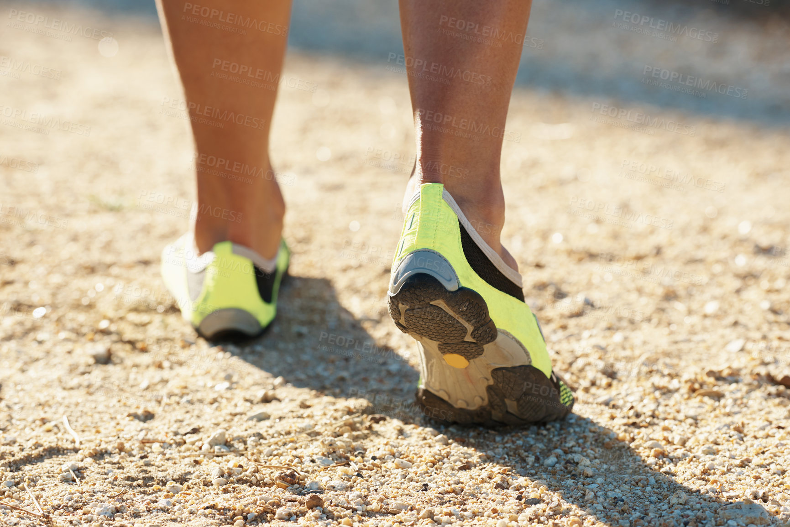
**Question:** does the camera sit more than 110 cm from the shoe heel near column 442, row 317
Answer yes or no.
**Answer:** no

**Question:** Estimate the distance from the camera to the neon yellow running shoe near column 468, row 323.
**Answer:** 73.3 cm

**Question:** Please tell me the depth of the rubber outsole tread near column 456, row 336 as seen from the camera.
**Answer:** 74.2 cm

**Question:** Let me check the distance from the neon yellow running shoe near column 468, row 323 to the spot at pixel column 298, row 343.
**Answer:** 31.4 cm

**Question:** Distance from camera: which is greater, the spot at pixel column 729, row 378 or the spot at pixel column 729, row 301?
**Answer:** the spot at pixel column 729, row 301

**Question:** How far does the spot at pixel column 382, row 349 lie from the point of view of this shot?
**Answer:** 99.8 cm

